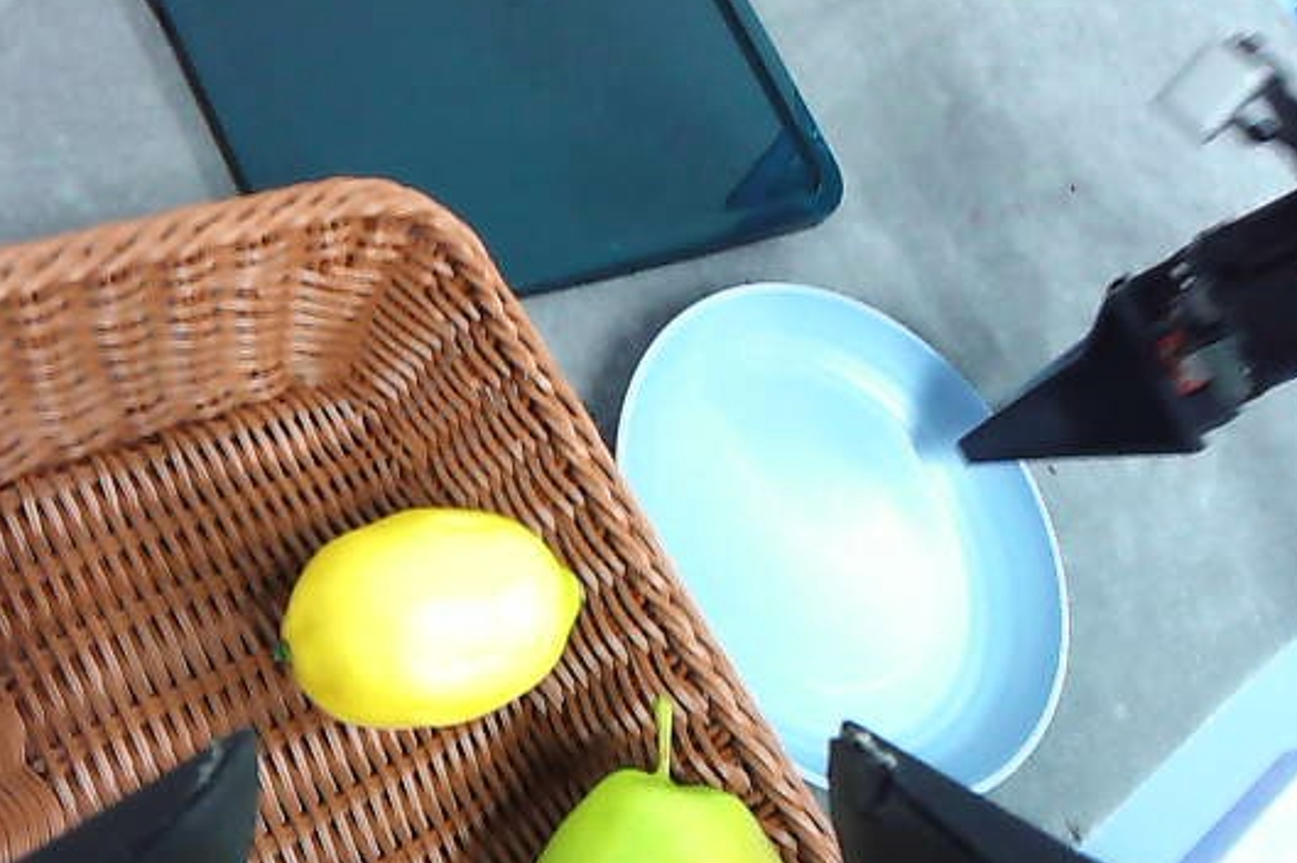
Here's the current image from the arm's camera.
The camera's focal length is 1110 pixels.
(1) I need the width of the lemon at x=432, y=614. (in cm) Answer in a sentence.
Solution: A gripper closing on the lemon at x=432, y=614 needs an opening of about 7.7 centimetres.
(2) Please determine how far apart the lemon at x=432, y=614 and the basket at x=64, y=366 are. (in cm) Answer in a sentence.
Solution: The direct distance between the lemon at x=432, y=614 and the basket at x=64, y=366 works out to 11.5 centimetres.
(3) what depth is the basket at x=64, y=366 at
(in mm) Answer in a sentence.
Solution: From the viewpoint of this photo, the basket at x=64, y=366 is 287 millimetres away.
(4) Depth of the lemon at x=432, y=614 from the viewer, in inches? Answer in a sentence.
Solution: Measured from the camera, the lemon at x=432, y=614 is 10.8 inches away.
